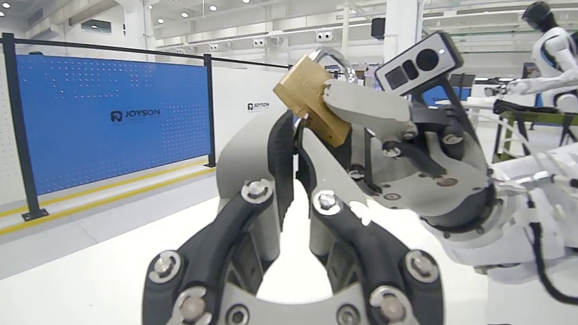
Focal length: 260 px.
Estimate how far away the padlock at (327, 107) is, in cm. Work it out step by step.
Real size: about 4.5 cm
Edges: (288, 72), (350, 129)
Apparent size = sqrt((350 - 288)^2 + (129 - 72)^2) = 84 px
Depth = focal length * real size / apparent size = 260 * 4.5 / 84 = 13.9 cm
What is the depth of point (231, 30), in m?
7.026
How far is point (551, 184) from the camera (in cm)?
19.5
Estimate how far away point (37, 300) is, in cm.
32.7
